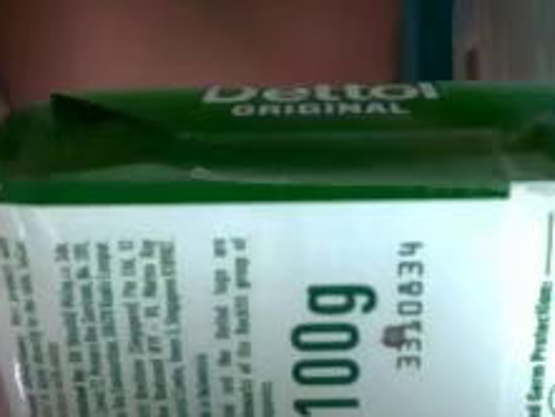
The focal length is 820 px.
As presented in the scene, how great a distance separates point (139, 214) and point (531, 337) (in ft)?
0.098

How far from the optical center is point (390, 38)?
0.183 metres

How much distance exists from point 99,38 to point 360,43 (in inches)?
2.24

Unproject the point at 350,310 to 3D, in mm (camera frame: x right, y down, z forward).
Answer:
(5, 7, 59)

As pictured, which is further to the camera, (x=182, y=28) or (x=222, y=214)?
(x=182, y=28)

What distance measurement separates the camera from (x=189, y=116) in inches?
2.64

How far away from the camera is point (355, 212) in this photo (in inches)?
2.21

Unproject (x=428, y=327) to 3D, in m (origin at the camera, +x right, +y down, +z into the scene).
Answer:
(0.011, 0.009, 0.060)

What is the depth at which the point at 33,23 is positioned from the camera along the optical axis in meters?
0.179

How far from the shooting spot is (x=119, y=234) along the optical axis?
5.8 cm

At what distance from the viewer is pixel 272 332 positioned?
0.060m

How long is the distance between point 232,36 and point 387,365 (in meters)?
0.132

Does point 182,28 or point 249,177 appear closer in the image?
point 249,177

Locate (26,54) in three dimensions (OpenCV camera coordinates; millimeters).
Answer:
(-53, -33, 179)

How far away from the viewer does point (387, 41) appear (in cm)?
18.3

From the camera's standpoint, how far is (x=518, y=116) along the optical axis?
0.065 meters

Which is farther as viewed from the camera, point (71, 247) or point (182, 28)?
point (182, 28)

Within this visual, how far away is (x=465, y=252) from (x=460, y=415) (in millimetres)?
14

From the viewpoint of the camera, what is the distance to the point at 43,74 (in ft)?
0.587
